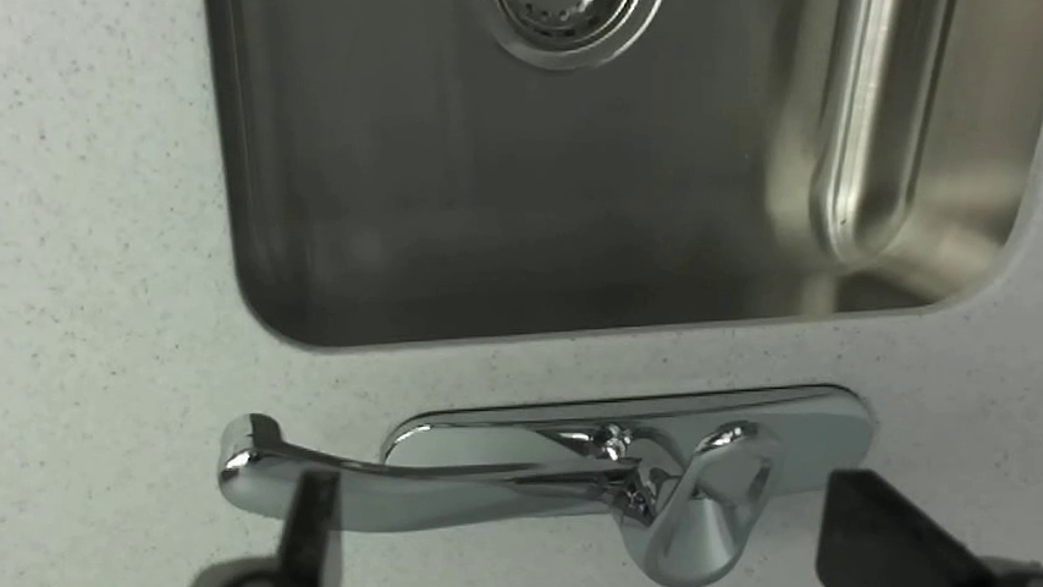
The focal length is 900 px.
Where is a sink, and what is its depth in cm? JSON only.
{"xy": [618, 213], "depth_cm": 55.1}
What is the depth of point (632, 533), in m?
0.41
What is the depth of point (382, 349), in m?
0.43
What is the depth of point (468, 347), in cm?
43.6
